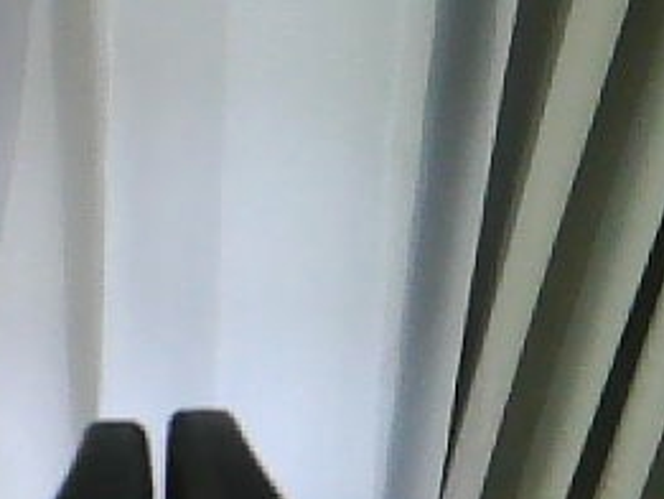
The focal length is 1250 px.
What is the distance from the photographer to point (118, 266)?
0.870 meters

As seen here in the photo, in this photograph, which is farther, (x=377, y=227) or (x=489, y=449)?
(x=489, y=449)

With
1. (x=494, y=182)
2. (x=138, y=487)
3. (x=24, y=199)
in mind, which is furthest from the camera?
(x=494, y=182)

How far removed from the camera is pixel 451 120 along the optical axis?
1.022m

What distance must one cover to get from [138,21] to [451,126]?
312 millimetres

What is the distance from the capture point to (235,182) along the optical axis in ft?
2.984

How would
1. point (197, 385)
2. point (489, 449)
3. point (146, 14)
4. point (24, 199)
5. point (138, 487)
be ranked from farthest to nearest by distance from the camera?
point (489, 449)
point (197, 385)
point (24, 199)
point (146, 14)
point (138, 487)

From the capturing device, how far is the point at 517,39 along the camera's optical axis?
1.027 m

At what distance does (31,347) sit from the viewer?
929mm

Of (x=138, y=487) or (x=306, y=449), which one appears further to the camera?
(x=306, y=449)

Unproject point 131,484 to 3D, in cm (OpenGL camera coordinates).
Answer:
(-1.6, -1.9, -10.1)

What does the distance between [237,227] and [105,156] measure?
5.33 inches

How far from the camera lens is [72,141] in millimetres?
847

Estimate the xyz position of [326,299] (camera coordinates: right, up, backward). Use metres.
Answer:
(-0.004, -0.038, -0.958)

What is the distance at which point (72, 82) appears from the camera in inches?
32.52

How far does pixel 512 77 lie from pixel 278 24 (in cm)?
25.2

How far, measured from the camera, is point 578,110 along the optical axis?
3.432 ft

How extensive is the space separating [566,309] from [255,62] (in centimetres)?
44.8

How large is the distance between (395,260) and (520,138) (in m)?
0.186

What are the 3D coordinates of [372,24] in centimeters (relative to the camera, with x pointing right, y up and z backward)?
(2.8, 15.4, -87.0)

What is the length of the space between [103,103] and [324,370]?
293 mm

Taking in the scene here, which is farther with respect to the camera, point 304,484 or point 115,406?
point 304,484

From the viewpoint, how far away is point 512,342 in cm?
115.8
